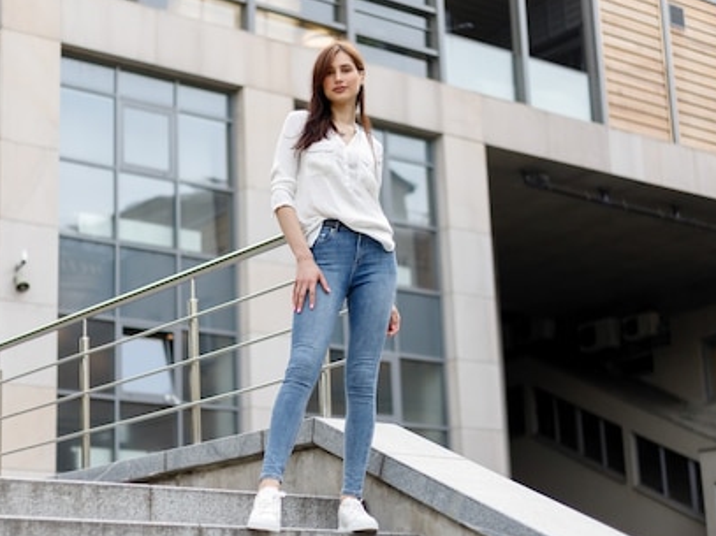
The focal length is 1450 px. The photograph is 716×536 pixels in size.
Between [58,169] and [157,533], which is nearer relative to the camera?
[157,533]

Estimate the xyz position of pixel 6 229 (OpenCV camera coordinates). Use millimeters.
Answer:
(-4295, -472, 17631)

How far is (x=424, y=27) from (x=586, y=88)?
131 inches

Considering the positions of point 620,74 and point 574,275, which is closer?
point 620,74

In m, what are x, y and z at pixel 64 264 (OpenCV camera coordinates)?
(-3.67, -0.04, 18.06)

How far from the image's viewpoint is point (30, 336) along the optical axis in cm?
965

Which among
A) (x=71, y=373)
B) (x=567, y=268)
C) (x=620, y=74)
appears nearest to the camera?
(x=71, y=373)

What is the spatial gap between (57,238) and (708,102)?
13004 mm

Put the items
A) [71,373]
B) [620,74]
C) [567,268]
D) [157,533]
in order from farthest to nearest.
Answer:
1. [567,268]
2. [620,74]
3. [71,373]
4. [157,533]

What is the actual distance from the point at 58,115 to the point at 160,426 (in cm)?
416

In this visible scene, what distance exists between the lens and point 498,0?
25317 mm

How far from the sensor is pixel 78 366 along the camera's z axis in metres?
17.5

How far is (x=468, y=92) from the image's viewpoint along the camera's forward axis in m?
22.4

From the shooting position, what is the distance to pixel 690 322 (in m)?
33.5

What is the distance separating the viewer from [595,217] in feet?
88.2

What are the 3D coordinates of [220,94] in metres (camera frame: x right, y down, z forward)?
(-1.90, -2.41, 20.06)

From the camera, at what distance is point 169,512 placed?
609 centimetres

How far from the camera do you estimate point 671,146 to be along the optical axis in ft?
81.8

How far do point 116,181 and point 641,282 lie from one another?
54.1 ft

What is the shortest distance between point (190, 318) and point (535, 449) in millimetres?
26213

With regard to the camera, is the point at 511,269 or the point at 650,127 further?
the point at 511,269

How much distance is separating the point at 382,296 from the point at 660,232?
76.1 ft

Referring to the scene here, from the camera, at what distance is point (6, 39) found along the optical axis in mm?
18048
